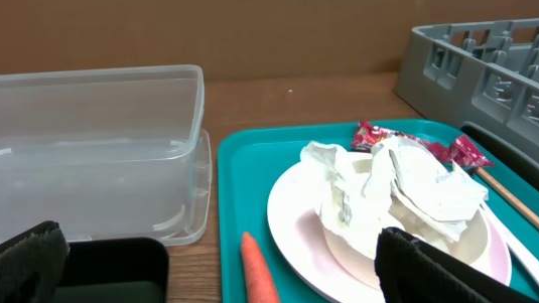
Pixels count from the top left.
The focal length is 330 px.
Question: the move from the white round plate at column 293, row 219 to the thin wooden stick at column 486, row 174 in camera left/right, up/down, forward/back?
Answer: 21.2 centimetres to the right, 3.5 centimetres up, 4.0 centimetres forward

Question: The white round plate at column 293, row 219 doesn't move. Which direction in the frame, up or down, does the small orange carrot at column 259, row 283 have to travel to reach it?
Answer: up

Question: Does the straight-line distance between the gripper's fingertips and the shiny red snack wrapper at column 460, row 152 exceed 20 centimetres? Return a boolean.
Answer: true

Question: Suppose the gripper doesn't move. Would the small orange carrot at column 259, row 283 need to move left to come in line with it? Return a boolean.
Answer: true

